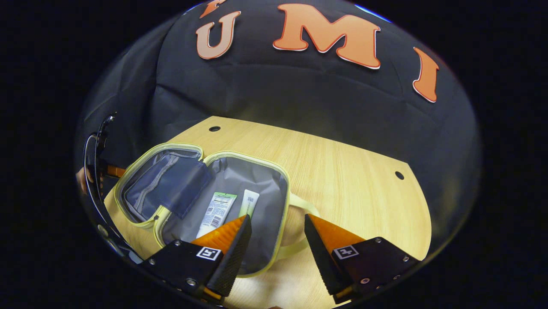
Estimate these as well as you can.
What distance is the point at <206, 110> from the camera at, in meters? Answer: About 0.597 meters.
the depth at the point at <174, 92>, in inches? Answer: Roughly 17.4 inches.
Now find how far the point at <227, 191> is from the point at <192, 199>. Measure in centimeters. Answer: I get 7.9 centimeters.
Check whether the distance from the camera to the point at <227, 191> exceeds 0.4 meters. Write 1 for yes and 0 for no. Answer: 0
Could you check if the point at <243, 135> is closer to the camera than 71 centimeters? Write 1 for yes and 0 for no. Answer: 1
